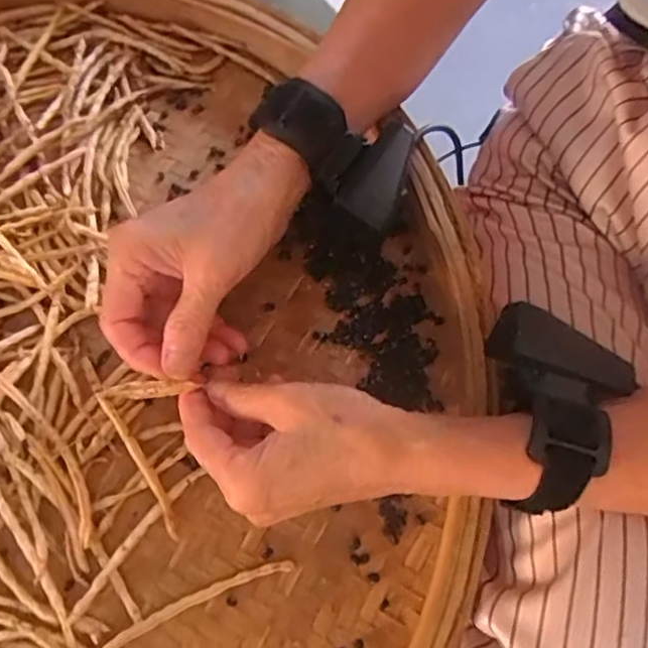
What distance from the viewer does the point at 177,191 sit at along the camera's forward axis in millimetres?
407

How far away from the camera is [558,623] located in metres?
0.304

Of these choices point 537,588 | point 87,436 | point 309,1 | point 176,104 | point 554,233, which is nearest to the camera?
point 537,588

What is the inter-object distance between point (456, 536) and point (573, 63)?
28.4 centimetres

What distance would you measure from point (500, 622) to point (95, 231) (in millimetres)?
304

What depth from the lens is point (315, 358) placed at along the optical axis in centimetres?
37.9

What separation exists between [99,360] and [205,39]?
232 mm

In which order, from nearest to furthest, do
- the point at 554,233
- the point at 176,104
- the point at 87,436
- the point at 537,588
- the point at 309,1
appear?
the point at 537,588 → the point at 87,436 → the point at 554,233 → the point at 176,104 → the point at 309,1

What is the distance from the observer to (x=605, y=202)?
37.5 centimetres

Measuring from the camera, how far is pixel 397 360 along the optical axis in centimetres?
38.5

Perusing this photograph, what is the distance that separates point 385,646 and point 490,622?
0.062 metres

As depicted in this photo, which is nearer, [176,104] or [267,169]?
[267,169]

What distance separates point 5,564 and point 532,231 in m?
0.353

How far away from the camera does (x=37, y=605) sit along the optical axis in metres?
0.331

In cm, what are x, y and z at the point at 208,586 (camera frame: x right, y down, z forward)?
(-6.1, 13.9, 34.1)

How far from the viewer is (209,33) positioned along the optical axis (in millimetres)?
437

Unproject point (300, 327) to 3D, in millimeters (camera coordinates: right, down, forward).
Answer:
(-14, 2, 385)

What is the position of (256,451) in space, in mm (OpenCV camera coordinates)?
(-30, 57, 289)

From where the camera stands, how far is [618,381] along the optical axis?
1.079 feet

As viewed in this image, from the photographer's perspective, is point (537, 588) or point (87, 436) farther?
point (87, 436)

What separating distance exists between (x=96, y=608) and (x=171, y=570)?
0.042 m

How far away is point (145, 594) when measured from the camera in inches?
13.35

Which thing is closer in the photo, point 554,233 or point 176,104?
point 554,233
